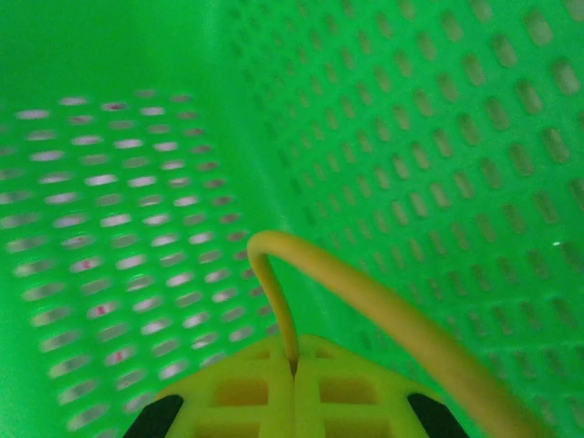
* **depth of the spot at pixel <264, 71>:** 0.125 m.
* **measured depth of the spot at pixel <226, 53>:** 0.134 m.
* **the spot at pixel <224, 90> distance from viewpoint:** 0.136 m.
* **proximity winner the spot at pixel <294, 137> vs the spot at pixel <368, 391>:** The spot at pixel <368, 391>.
